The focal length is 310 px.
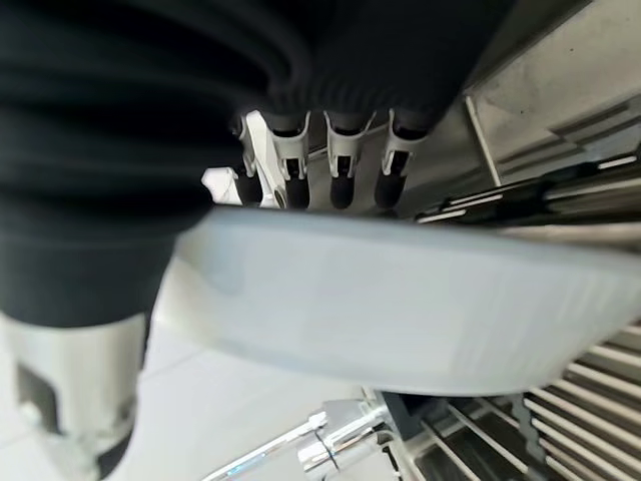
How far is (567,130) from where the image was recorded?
25.6 centimetres

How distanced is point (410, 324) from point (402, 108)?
0.189 feet

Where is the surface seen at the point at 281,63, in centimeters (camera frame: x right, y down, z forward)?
(-0.5, -3.8, 6.2)

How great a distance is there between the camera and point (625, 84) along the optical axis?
0.206 meters

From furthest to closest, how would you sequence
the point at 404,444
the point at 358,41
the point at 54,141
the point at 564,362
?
1. the point at 404,444
2. the point at 564,362
3. the point at 358,41
4. the point at 54,141

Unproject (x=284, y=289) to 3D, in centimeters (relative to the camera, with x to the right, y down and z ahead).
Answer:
(-0.6, 0.9, 8.5)

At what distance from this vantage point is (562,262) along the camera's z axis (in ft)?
0.225

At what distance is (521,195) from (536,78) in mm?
233

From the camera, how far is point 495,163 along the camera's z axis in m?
0.328

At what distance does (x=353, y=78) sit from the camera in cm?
7.4

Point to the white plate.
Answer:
(401, 312)

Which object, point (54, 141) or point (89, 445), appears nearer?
point (54, 141)

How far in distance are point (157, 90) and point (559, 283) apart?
8.9 centimetres

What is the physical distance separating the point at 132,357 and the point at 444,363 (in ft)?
0.250

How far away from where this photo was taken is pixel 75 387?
6.5cm

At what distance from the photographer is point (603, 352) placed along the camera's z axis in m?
0.094

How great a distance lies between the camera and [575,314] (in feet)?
0.262
